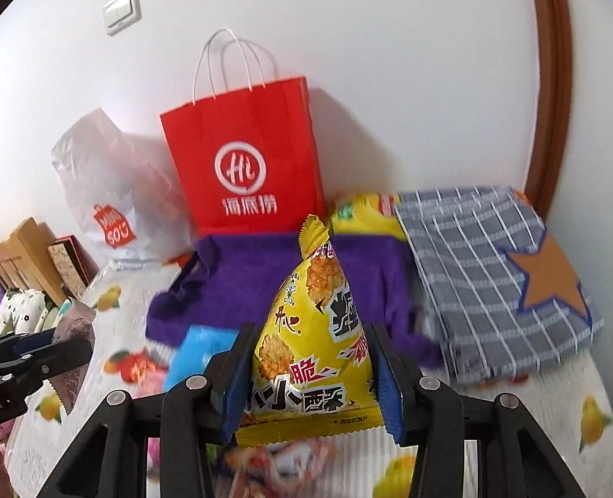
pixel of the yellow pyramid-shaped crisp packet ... (312,335)
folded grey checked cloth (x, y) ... (488,268)
